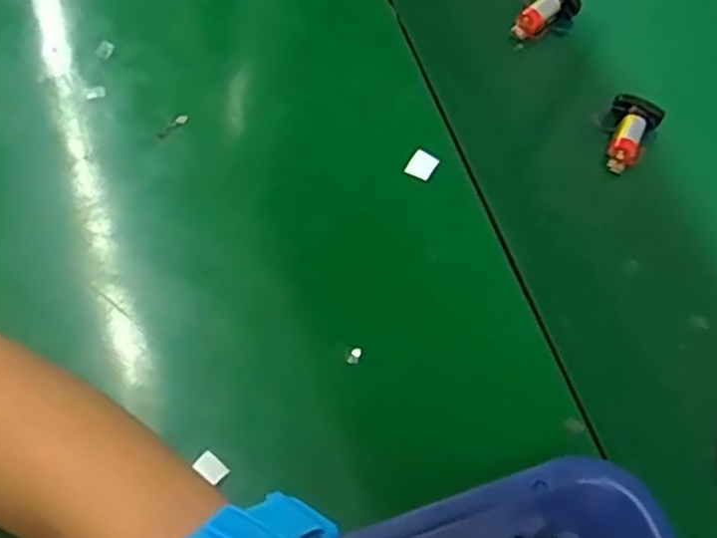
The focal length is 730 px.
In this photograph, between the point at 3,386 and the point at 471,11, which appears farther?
the point at 471,11

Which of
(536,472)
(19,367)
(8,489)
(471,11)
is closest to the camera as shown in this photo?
(8,489)

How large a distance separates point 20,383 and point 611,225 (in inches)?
20.13

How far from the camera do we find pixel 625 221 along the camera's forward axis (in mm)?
625

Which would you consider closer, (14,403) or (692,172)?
(14,403)

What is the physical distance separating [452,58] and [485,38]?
31 millimetres

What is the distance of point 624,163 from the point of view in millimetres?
462

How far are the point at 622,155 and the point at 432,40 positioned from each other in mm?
211

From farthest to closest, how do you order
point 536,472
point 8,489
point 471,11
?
point 471,11, point 536,472, point 8,489

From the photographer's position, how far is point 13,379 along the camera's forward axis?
26.9cm

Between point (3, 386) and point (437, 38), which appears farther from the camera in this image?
point (437, 38)

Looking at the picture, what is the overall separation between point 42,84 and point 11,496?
284mm

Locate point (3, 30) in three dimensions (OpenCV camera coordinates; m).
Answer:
(-0.218, -0.147, 0.453)

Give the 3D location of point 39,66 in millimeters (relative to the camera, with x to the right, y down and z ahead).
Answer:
(-192, -122, 443)

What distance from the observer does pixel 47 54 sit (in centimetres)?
44.9

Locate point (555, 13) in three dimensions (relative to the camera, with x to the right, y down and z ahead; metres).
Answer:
(0.139, -0.180, 0.509)

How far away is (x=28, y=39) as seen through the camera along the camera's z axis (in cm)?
45.1

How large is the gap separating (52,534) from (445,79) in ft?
1.576

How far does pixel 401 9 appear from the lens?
1.941 ft

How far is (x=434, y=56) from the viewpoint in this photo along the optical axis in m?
0.603

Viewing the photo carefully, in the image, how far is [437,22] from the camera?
0.595 metres

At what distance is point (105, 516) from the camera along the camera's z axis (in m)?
0.235
